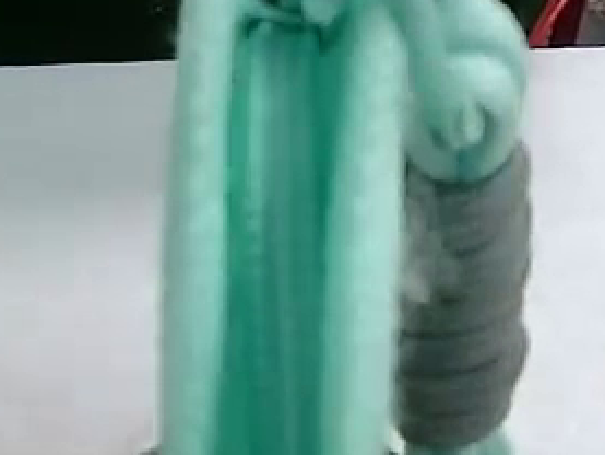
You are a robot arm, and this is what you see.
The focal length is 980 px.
### Is pixel x=112, y=99 in excess of 20 in from the lens?
A: Yes B: No
B: No

### What's the distance to pixel x=586, y=224 from the camera position?
A: 28.5 in B: 52.4 in C: 15.5 in
C: 15.5 in

### If I'm looking through this camera, how far away is pixel x=103, y=191?
A: 30.3 in B: 7.5 in C: 15.1 in
C: 15.1 in

### please estimate depth for pixel x=145, y=106
A: 16.7 in B: 34.7 in
A: 16.7 in

### Need depth of pixel x=571, y=167 from the camera.
A: 31.8 in B: 16.6 in
B: 16.6 in

### distance from camera to pixel x=64, y=101?
A: 5.8 in B: 16.7 in C: 9.8 in
B: 16.7 in

### Tell me the distance from the camera to pixel x=571, y=71.
A: 138.0 in B: 70.9 in C: 18.7 in D: 36.4 in
C: 18.7 in

